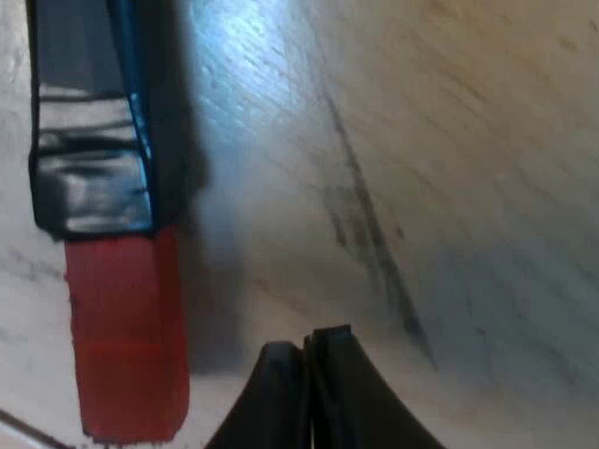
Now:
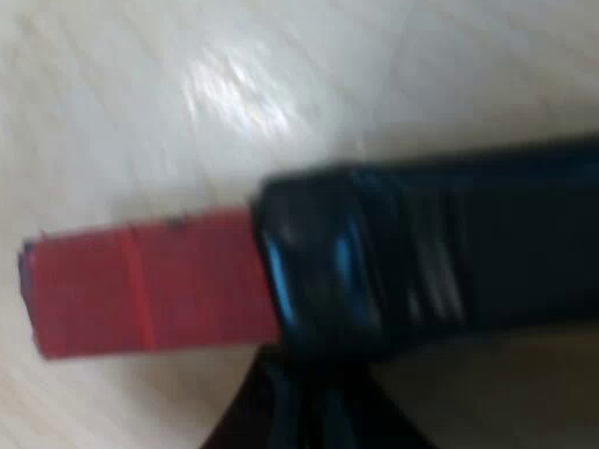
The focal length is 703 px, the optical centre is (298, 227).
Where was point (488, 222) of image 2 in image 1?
out of view
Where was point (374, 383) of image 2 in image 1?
on the gripper
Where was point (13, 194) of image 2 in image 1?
out of view
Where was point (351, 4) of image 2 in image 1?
out of view
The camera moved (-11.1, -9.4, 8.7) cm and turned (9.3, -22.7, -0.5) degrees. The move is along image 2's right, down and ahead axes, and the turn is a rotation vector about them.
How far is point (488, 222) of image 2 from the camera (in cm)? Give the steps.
Same point in image 1: out of view, so can't triangulate
Depth by eye ≈ 9.1 cm
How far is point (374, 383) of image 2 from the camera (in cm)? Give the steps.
Same point in image 1: it moves with the camera, so can't triangulate
Depth by eye ≈ 9.3 cm
